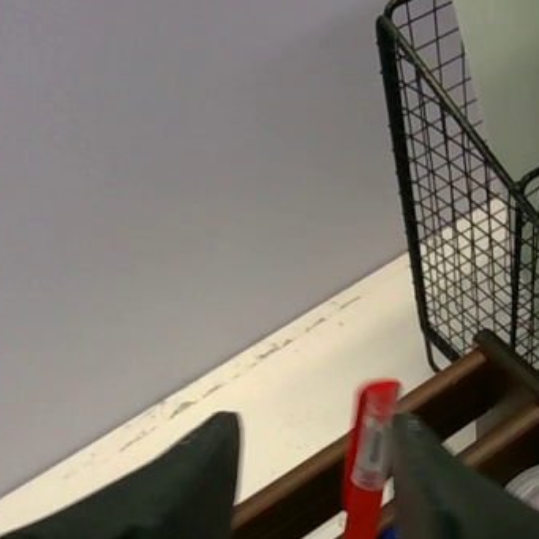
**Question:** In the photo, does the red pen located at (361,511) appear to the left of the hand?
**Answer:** nope

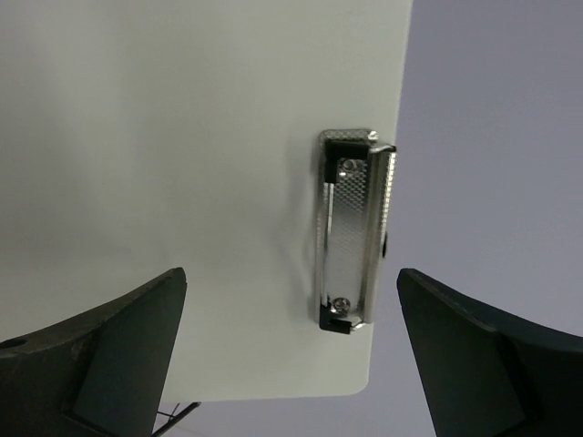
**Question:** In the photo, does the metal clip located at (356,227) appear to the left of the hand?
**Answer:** nope

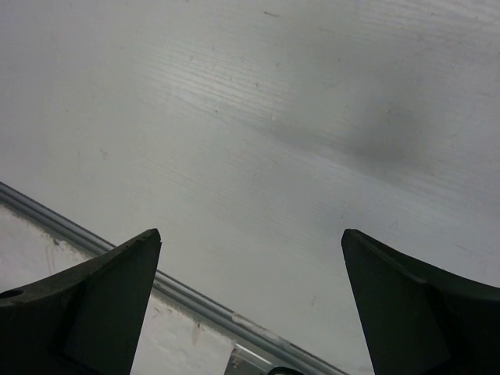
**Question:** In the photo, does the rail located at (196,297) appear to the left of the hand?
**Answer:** yep

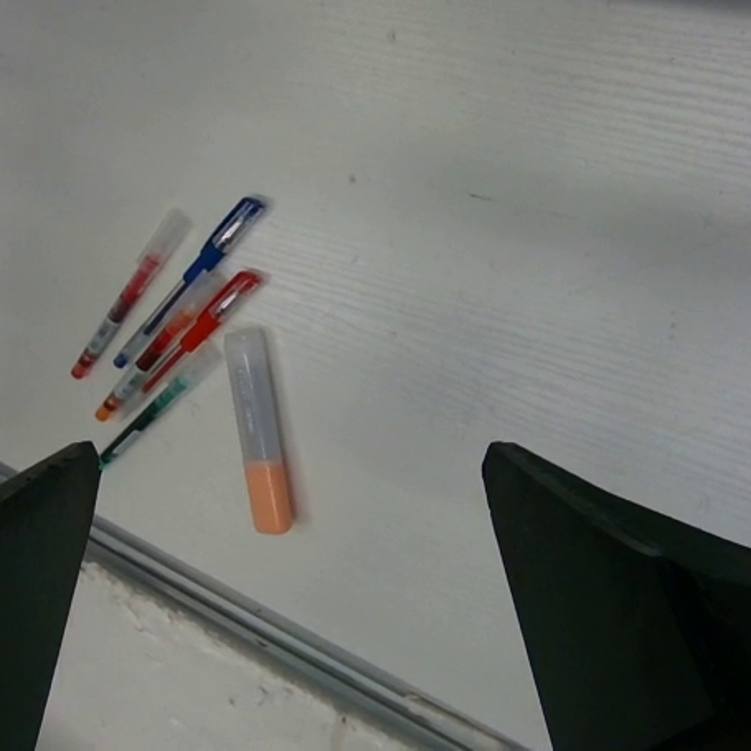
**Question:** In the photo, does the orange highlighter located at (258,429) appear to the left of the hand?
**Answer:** yep

